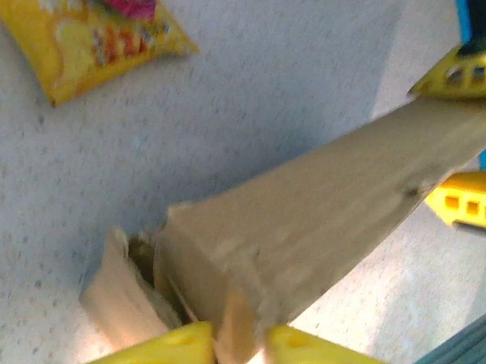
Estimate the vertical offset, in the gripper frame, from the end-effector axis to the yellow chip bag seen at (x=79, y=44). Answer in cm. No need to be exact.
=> up 7 cm
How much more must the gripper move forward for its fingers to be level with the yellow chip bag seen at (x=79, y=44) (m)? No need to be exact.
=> 0.17 m
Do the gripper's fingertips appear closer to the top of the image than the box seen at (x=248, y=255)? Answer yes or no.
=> no
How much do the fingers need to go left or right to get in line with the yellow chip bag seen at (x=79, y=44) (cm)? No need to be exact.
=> left 10 cm
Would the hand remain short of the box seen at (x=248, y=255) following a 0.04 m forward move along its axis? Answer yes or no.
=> no
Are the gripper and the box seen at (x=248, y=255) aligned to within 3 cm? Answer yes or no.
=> yes
